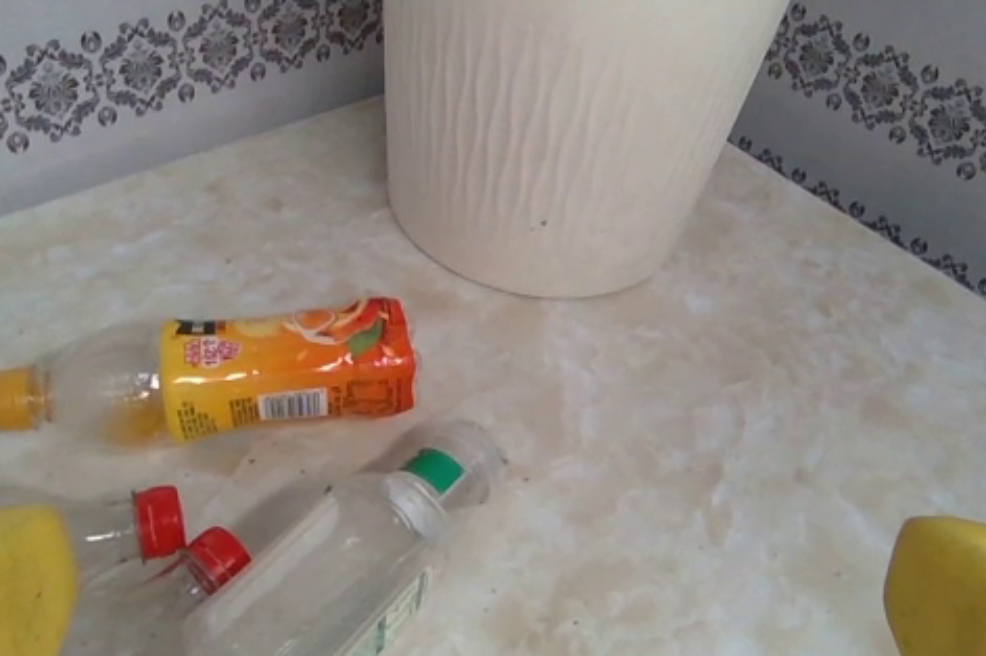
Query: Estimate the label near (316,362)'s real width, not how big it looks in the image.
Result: 5.4 cm
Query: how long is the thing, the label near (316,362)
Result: 12.3 cm
